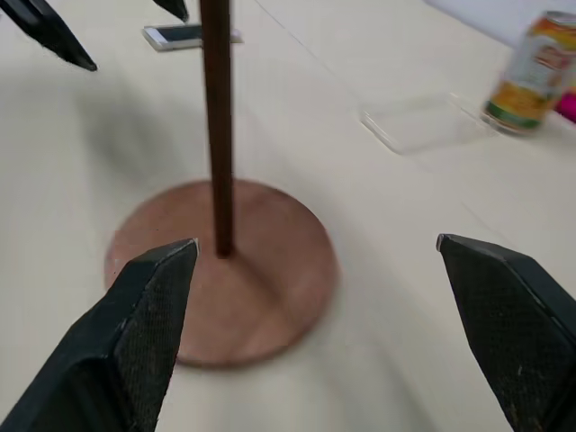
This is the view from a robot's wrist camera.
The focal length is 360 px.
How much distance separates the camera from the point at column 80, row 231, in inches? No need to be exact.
9 inches.
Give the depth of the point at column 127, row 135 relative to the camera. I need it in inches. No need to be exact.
13 inches.
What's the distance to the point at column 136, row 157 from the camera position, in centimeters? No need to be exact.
30 centimeters.
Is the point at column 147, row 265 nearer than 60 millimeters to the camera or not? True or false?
False.
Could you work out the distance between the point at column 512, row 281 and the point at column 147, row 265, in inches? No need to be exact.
3 inches.
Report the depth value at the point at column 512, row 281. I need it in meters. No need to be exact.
0.07 meters.
